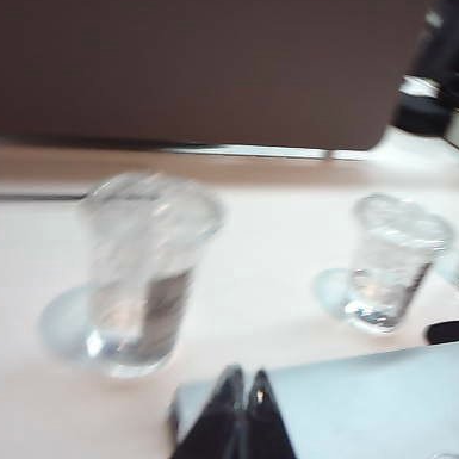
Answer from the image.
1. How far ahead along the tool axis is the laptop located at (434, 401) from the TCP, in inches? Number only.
8.5
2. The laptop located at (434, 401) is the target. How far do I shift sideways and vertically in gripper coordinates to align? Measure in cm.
right 10.9 and down 27.3
